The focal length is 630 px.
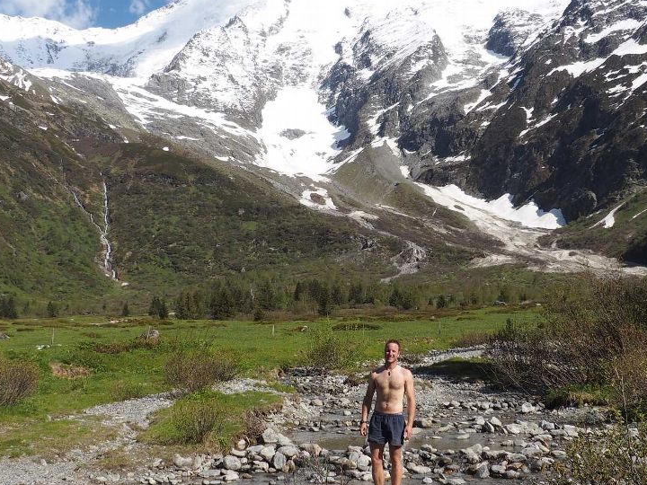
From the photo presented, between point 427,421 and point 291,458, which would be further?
point 427,421

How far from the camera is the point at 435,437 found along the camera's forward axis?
22284mm

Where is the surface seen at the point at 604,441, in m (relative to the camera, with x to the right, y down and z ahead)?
(4.07, 2.89, 9.14)

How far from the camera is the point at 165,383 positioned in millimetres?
32087

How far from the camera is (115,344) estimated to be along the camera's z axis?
4576cm

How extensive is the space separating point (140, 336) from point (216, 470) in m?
33.9

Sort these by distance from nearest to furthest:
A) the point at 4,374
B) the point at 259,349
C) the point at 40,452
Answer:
the point at 40,452 → the point at 4,374 → the point at 259,349

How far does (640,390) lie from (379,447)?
32.7 ft

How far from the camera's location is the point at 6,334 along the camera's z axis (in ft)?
185

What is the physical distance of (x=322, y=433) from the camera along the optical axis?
24199 millimetres

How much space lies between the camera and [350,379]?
38.0 meters

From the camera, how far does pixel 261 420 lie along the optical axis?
24.9 m

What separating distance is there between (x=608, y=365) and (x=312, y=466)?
1251 centimetres

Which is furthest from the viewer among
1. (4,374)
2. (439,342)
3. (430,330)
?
(430,330)

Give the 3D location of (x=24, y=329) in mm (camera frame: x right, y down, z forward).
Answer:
(-31515, 9155, 67025)

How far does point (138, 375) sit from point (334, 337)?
1240 centimetres

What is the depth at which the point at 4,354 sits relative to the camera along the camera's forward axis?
1374 inches

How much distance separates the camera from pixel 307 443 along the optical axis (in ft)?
72.5

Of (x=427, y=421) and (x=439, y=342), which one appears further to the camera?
(x=439, y=342)

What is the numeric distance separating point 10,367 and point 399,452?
18501 mm

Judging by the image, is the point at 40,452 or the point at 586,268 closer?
the point at 40,452

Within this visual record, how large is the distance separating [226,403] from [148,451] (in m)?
6.78

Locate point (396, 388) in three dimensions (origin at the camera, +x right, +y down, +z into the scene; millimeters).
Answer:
(1528, 3042, 13163)
